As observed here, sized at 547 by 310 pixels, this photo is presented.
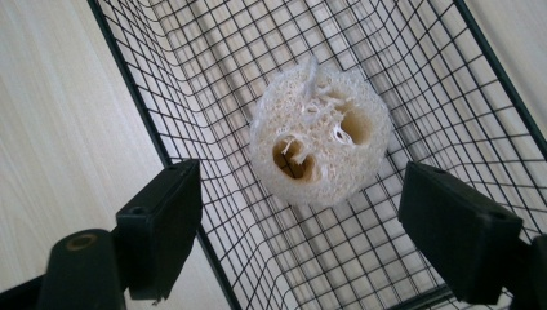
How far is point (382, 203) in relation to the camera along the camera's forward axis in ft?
0.631

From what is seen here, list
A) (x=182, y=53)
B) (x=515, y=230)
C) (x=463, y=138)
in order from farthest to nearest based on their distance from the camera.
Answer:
1. (x=182, y=53)
2. (x=463, y=138)
3. (x=515, y=230)

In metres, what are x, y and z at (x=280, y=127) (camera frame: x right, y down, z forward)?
(0.003, -0.011, 0.117)

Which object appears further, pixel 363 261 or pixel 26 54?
pixel 26 54

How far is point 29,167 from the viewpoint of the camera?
0.226 metres

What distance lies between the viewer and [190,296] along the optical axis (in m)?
0.207

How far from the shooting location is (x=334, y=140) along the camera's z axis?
0.121 m

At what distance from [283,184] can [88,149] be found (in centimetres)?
18.0

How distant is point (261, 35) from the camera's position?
0.673 ft

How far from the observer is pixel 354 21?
19.8 cm

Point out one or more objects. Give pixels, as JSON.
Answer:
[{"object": "black wire basket", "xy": [160, 63]}]

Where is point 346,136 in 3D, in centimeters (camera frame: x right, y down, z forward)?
(3.2, -0.8, 12.1)

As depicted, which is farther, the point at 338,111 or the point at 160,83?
the point at 160,83

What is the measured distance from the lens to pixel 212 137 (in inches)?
8.21

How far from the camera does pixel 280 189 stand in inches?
4.82

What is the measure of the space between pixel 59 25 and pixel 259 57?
0.556 feet

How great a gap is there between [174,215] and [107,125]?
0.594ft

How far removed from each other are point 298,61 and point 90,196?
191mm
